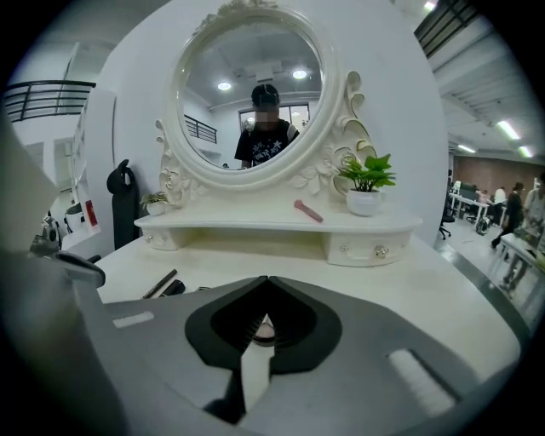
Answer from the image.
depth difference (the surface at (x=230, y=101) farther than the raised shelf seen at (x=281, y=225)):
3465 mm
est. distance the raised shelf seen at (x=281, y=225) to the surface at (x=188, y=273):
213 mm
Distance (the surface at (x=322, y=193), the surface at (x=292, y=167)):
94 mm
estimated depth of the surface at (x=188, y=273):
224 mm
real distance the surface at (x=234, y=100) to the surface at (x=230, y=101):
190 mm
